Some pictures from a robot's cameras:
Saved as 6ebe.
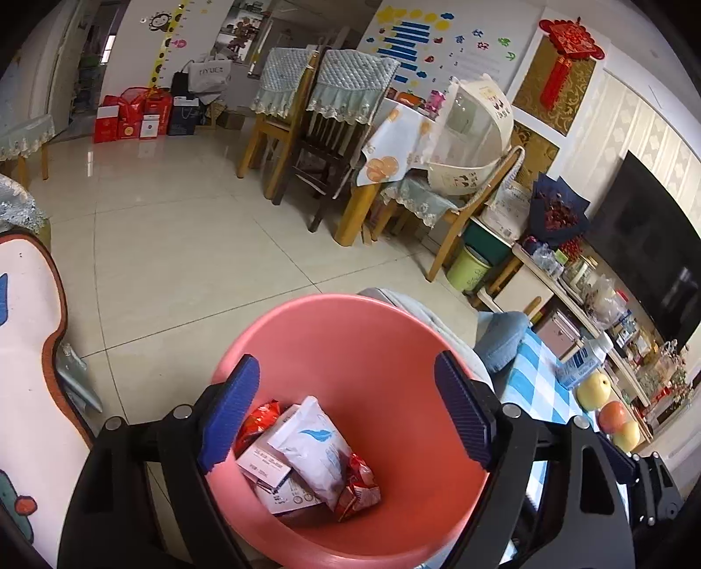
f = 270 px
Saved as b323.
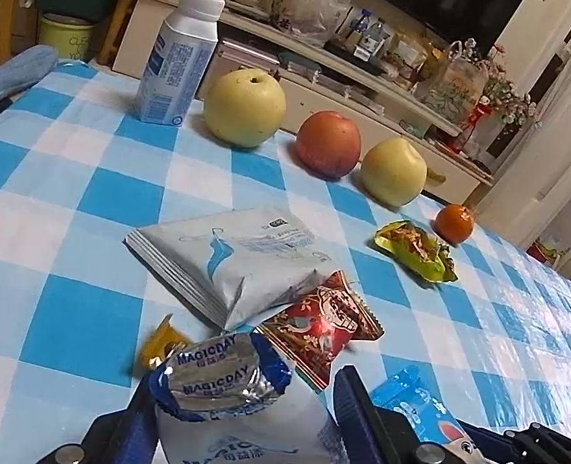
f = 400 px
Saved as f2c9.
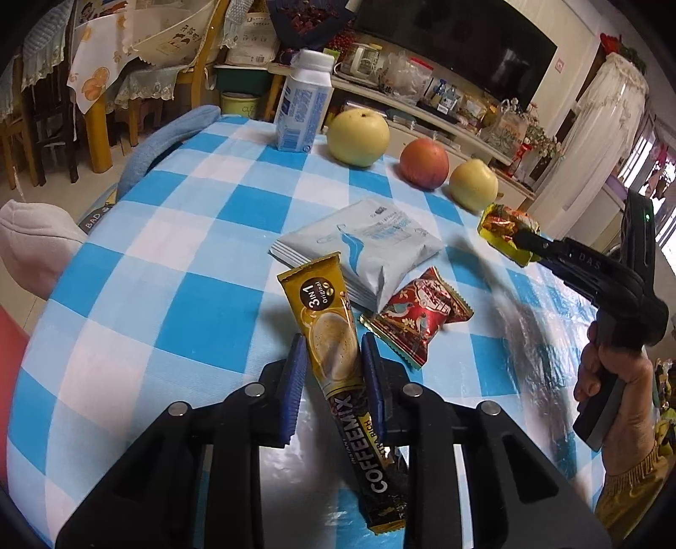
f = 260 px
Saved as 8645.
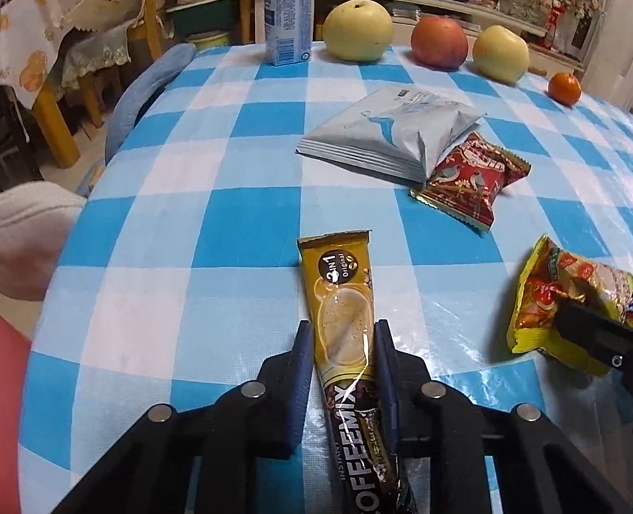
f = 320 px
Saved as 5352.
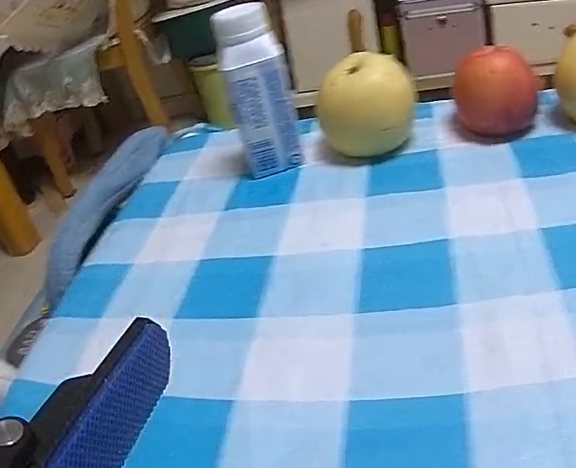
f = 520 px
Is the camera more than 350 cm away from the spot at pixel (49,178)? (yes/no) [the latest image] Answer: No
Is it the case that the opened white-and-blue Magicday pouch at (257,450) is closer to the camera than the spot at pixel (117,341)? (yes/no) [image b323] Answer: Yes
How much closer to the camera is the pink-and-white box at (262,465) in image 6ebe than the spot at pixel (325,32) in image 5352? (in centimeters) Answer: 108.5 cm
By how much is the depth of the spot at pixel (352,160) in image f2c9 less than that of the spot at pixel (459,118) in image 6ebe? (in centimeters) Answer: 76.9 cm
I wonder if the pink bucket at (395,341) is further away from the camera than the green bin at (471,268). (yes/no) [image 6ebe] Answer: No
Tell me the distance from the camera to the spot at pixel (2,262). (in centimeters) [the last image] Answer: 135.5 cm
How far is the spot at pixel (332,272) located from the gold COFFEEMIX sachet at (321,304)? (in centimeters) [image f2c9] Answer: 1.7 cm
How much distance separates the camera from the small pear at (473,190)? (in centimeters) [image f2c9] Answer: 32.6 cm
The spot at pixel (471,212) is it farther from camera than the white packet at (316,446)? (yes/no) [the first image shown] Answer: Yes
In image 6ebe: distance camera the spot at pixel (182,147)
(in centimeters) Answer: 173.4 cm
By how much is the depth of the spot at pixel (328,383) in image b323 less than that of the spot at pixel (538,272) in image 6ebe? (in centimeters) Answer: 93.2 cm
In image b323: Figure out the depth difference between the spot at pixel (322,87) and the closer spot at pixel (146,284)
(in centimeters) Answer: 119.4 cm
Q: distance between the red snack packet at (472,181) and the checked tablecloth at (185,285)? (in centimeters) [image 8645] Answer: 16.6 cm
